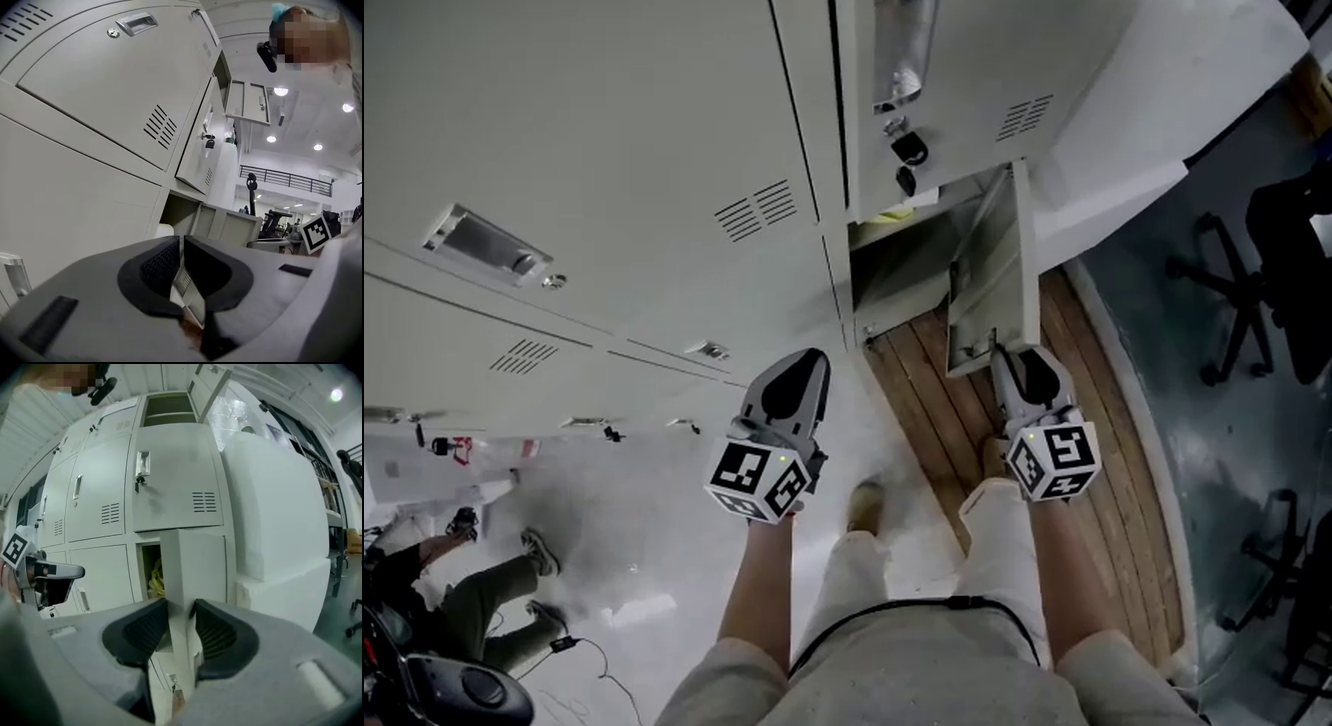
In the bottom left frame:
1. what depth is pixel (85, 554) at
0.301 m.
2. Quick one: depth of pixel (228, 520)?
0.301 m.
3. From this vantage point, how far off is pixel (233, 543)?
0.302 m.
